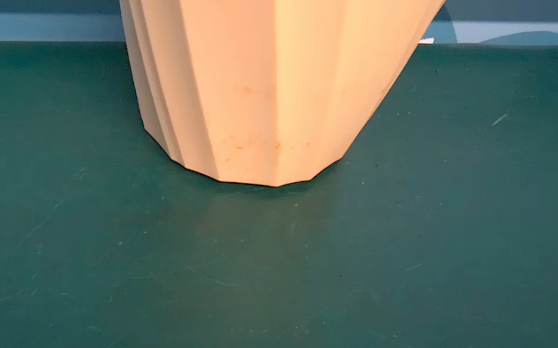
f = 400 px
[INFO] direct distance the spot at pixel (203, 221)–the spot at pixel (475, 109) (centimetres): 24.5
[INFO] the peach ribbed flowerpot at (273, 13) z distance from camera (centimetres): 16.6
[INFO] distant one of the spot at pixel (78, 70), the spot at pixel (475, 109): spot at pixel (475, 109)
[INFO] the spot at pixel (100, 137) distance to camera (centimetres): 24.7
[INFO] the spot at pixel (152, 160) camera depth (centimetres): 24.2
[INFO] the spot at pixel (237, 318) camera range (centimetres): 18.5
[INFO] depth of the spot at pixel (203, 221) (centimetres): 21.8
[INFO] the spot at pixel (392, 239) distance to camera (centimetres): 24.5
